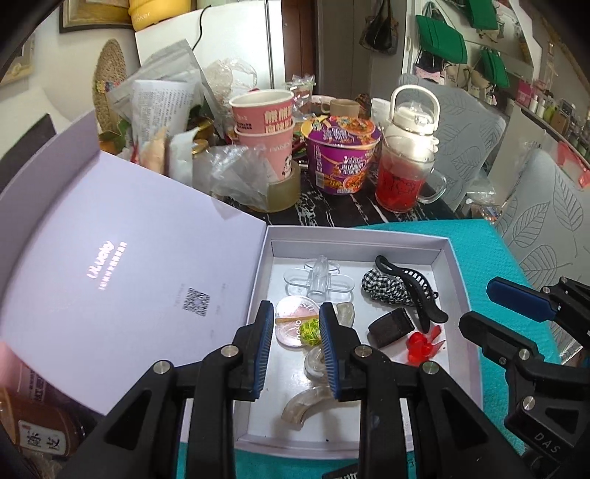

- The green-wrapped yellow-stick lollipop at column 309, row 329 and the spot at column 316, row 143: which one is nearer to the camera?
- the green-wrapped yellow-stick lollipop at column 309, row 329
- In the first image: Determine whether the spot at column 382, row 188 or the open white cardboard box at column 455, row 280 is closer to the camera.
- the open white cardboard box at column 455, row 280
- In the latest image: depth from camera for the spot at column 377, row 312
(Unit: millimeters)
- 234 millimetres
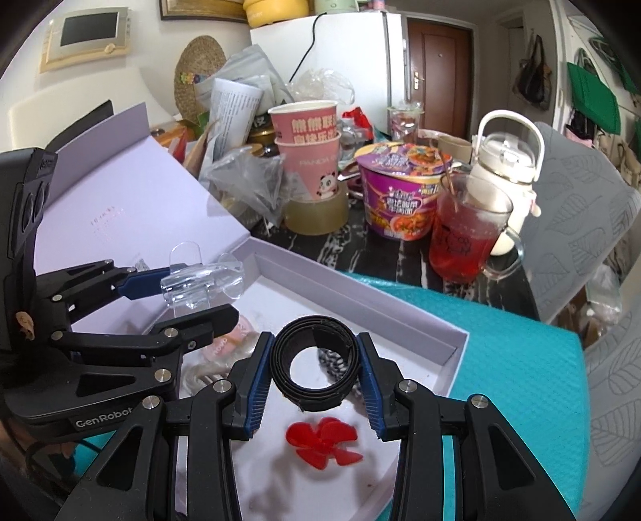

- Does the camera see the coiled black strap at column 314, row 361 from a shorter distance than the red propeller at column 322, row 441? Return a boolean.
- false
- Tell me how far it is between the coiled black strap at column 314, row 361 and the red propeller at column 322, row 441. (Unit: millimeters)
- 78 millimetres
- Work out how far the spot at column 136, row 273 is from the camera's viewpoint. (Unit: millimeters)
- 134 millimetres
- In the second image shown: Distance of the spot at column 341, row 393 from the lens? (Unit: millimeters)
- 91 millimetres
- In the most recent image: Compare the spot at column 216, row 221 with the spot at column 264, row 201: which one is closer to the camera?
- the spot at column 216, row 221
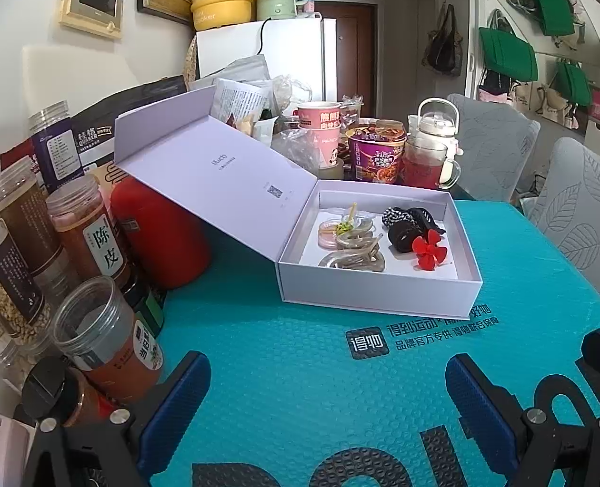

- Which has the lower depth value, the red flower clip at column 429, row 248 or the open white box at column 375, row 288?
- the open white box
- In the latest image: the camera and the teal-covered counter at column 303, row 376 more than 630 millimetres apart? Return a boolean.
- false
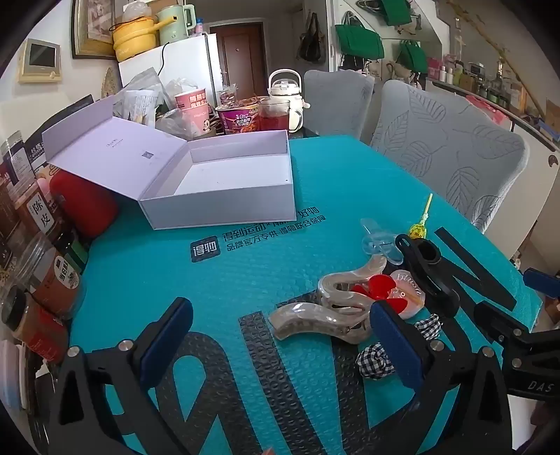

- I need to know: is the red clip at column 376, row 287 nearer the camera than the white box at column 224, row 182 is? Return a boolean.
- true
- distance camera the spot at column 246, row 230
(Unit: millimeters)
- 281 millimetres
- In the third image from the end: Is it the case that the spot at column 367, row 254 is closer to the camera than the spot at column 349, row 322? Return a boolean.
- false
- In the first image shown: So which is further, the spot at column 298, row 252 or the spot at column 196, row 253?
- the spot at column 298, row 252
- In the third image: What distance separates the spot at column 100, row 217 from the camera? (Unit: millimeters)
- 232 millimetres
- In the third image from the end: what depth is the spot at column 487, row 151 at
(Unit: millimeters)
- 216 millimetres
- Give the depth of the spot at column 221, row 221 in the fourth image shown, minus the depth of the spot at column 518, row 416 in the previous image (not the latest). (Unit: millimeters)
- 234 millimetres
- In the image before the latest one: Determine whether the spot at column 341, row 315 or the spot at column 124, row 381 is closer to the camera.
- the spot at column 124, row 381
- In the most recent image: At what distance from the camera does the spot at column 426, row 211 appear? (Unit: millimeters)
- 238 millimetres
